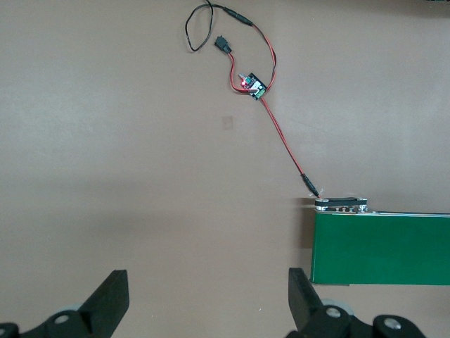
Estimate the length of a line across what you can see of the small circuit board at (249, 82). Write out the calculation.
True size ~ 6.4 cm
Opposite edges: (241, 74), (263, 95)
Size in pixels = sqrt((263 - 241)**2 + (95 - 74)**2) = 30 px
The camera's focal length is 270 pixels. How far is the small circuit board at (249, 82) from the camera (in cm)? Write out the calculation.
Distance = focal length * true size / size in pixels = 270 * 6.4 / 30 = 57.6 cm
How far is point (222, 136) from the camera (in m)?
0.59
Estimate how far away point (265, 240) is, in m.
0.62
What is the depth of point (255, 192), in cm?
60.9
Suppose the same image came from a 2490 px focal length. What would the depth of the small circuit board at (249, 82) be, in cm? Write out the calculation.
Distance = focal length * true size / size in pixels = 2490 * 6.4 / 30 = 531.2 cm
